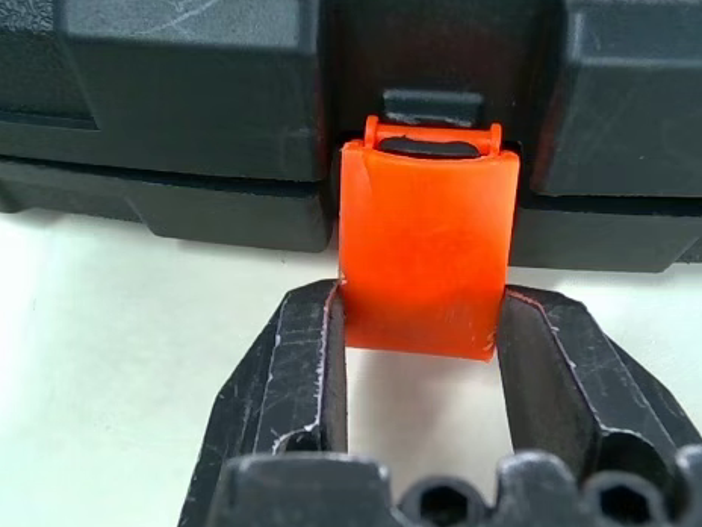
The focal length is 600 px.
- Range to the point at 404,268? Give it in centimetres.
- 9.2 centimetres
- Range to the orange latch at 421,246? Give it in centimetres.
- 9.0 centimetres
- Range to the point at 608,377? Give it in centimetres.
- 6.7 centimetres
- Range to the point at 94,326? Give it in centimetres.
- 13.3 centimetres
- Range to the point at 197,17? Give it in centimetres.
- 8.8 centimetres
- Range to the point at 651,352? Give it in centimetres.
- 11.9 centimetres
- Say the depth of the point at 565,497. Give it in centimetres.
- 4.9 centimetres
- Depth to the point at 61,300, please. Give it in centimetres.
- 13.6 centimetres
